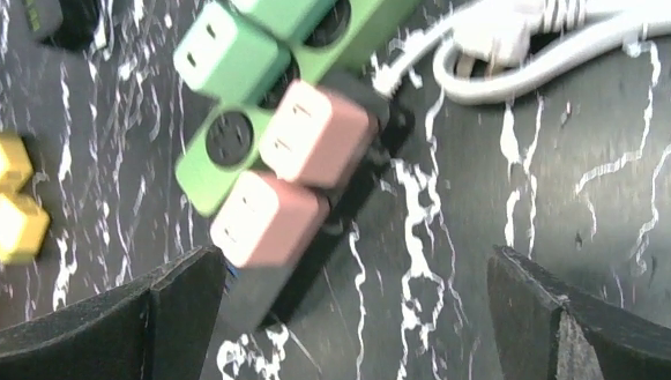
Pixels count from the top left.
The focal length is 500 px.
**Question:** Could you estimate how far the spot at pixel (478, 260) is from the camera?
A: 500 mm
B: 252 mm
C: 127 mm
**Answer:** B

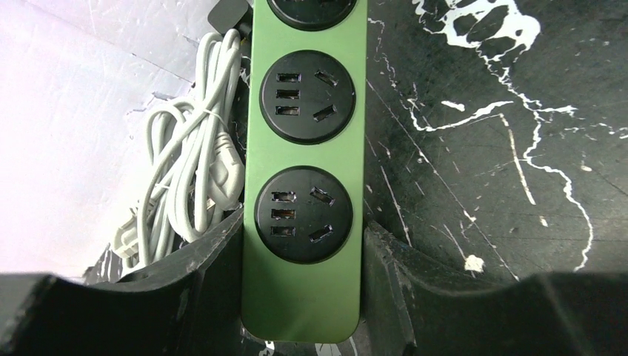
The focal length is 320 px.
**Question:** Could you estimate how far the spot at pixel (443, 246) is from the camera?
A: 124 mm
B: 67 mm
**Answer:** A

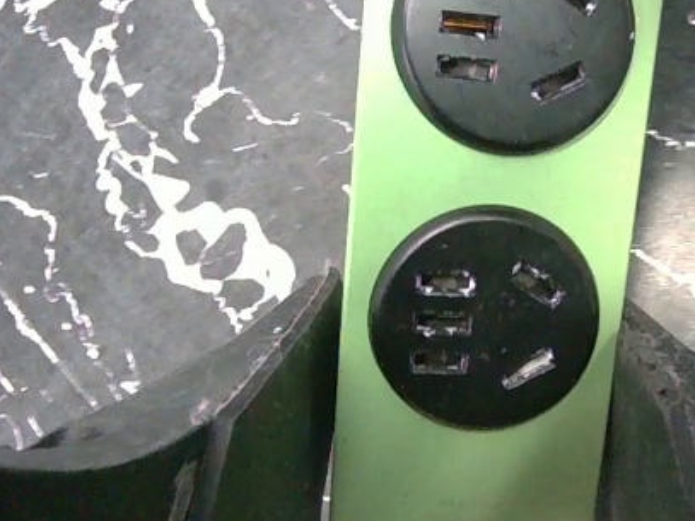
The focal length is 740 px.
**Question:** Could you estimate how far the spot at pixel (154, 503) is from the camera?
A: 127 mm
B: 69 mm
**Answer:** B

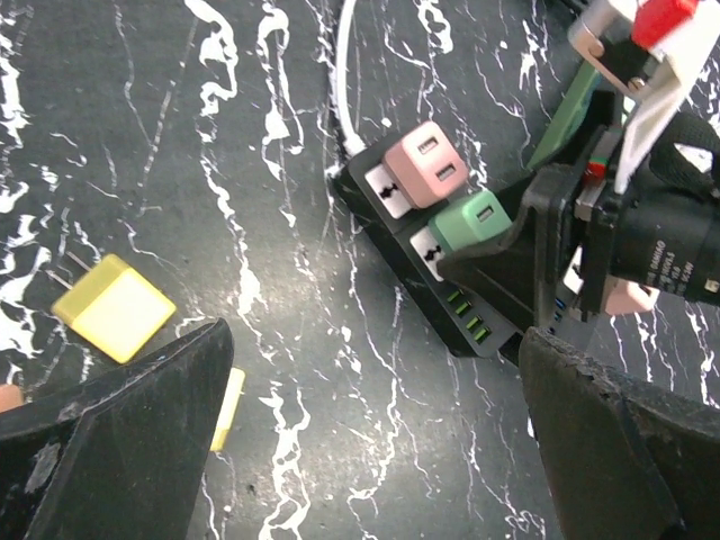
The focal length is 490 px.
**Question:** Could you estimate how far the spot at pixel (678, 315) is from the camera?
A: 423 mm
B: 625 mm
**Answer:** A

